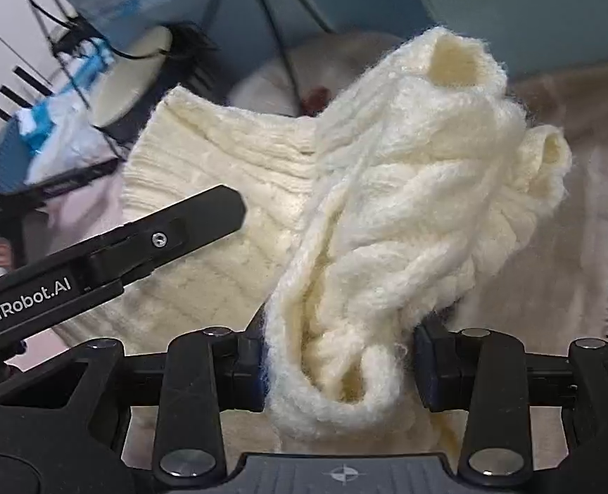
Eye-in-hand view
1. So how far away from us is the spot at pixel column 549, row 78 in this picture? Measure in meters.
0.201
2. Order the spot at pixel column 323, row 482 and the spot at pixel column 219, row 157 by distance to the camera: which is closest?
spot at pixel column 323, row 482
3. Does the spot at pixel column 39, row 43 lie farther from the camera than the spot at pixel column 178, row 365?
yes
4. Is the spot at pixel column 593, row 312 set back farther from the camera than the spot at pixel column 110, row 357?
yes
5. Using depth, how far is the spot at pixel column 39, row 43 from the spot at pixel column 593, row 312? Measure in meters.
1.990
